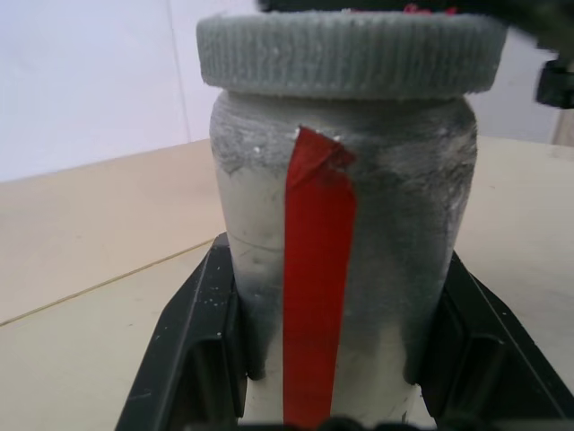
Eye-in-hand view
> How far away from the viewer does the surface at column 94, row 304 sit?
approximately 9 inches
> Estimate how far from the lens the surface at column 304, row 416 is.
approximately 3 inches
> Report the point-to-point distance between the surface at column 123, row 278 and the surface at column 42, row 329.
approximately 2 inches
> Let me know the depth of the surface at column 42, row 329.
approximately 8 inches
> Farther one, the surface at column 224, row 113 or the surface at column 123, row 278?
the surface at column 123, row 278
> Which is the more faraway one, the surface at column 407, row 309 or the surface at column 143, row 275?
the surface at column 143, row 275
